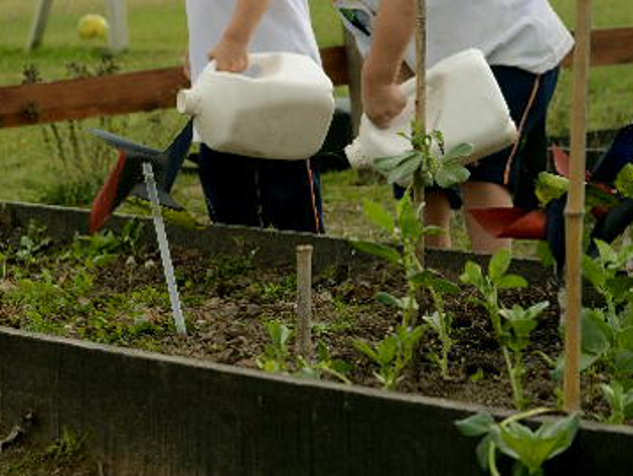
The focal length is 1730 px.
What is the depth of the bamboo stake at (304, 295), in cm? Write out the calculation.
Opposite edges: (304, 244), (303, 357)
Real span ≈ 20.5 cm
Apparent span = √((304 - 303)² + (357 - 244)²) = 113 px
Depth = focal length · real span / apparent span = 1730 · 20.5 / 113 = 313.8 cm
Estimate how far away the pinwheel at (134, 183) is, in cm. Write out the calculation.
Opposite edges: (93, 129), (93, 233)
Real span ≈ 22.1 cm
Apparent span = 233 - 129 = 104 px
Depth = focal length · real span / apparent span = 1730 · 22.1 / 104 = 367.6 cm
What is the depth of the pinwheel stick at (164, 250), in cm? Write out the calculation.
Opposite edges: (146, 163), (182, 335)
Real span ≈ 37.1 cm
Apparent span = √((182 - 146)² + (335 - 163)²) = 176 px
Depth = focal length · real span / apparent span = 1730 · 37.1 / 176 = 364.7 cm
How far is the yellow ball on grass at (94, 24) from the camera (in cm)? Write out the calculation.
Opposite edges: (77, 26), (108, 26)
Real span ≈ 31.9 cm
Apparent span = 108 - 77 = 31 px
Depth = focal length · real span / apparent span = 1730 · 31.9 / 31 = 1780.2 cm
